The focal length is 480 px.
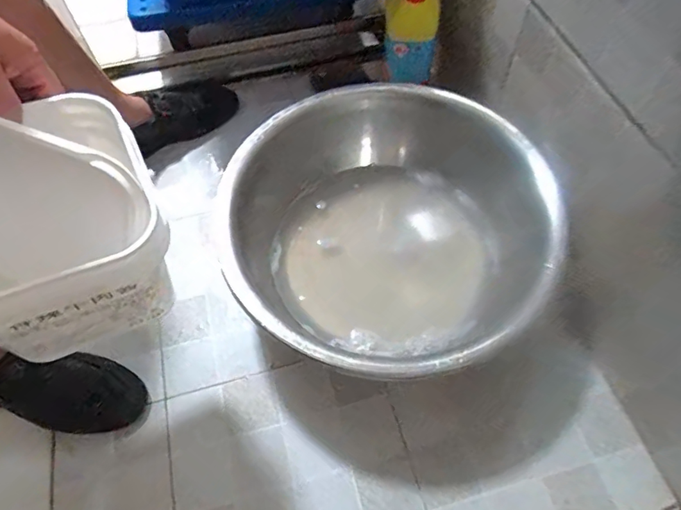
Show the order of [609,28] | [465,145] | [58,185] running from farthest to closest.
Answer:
[465,145] → [609,28] → [58,185]

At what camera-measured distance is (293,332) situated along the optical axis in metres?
0.556

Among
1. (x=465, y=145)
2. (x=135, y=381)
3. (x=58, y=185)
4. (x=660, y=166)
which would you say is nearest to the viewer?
(x=58, y=185)

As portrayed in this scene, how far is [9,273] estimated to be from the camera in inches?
17.42

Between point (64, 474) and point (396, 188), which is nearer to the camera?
point (64, 474)

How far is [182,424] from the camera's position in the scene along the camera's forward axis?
64.9 cm

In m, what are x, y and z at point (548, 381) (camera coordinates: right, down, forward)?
(0.285, 0.173, 0.651)

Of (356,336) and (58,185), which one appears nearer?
(58,185)

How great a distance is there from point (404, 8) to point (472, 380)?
0.578m

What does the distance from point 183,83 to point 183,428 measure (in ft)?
2.119

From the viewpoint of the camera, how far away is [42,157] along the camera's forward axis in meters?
0.372

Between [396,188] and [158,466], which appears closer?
[158,466]

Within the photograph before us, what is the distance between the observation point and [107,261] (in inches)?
14.01

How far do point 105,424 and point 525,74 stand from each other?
0.763 meters

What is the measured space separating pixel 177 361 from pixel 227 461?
16.2cm

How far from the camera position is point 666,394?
555 mm

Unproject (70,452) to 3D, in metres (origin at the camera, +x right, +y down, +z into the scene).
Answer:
(-0.352, 0.258, 0.620)

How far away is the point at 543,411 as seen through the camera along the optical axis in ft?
2.079

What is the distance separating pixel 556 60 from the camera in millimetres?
607

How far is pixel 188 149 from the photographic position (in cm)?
90.7

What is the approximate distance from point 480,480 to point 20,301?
538 millimetres

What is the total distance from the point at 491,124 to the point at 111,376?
65.7 centimetres

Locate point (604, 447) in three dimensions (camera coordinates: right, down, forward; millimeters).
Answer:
(328, 240, 591)
